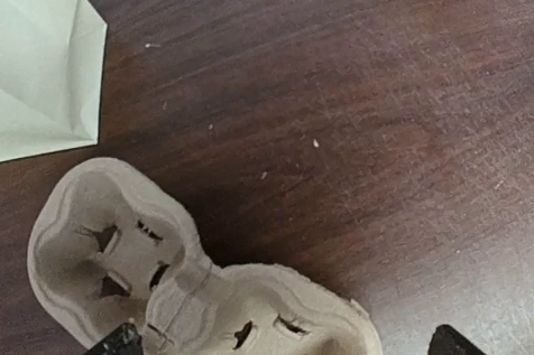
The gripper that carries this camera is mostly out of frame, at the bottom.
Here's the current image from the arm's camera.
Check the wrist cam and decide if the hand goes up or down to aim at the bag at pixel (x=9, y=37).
Looks like up.
